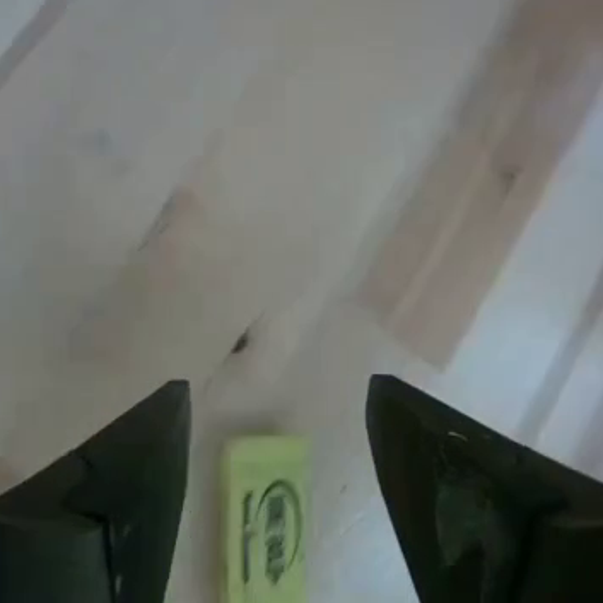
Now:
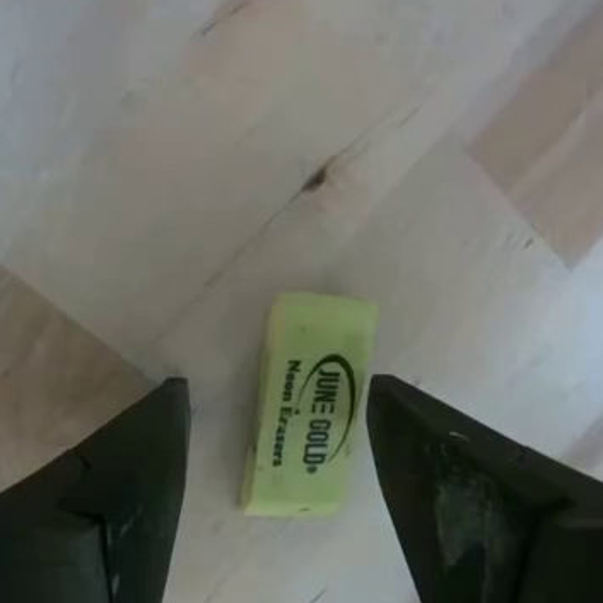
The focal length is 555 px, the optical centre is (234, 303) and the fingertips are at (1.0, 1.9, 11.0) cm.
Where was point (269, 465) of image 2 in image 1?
[240, 583]
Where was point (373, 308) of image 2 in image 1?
[302, 438]
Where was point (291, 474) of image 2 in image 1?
[258, 587]
